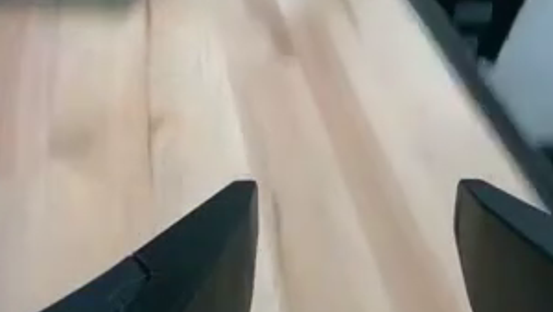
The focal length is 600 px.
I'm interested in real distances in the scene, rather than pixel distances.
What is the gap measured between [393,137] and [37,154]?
0.176 meters

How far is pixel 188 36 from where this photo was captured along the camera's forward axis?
1.160 ft

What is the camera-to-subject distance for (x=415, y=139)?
319 mm

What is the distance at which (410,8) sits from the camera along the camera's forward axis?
1.359ft

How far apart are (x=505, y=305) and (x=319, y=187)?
0.200m

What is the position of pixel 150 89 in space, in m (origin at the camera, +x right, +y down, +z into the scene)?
(-0.066, -0.035, 0.317)

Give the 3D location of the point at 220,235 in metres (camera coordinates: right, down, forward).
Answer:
(-0.007, 0.011, 0.083)

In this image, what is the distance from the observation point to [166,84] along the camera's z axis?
322mm

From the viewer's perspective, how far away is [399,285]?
25.5 cm

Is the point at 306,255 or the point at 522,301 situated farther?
the point at 306,255

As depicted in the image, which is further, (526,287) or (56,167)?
(56,167)

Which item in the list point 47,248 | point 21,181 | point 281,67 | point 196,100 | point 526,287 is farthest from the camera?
point 281,67

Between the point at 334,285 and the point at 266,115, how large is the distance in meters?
0.103

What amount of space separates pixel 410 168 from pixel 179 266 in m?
0.244

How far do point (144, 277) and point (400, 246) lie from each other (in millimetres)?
212

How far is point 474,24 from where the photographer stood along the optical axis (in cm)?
64.8

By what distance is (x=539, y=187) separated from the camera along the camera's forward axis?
1.004ft

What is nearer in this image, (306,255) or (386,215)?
(306,255)

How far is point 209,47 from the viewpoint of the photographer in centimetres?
34.9

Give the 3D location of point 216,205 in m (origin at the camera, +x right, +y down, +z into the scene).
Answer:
(-0.009, 0.007, 0.094)

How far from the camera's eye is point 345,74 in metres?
0.350

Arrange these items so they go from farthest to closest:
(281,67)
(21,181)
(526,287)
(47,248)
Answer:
(281,67)
(21,181)
(47,248)
(526,287)

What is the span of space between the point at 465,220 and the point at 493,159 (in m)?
0.230
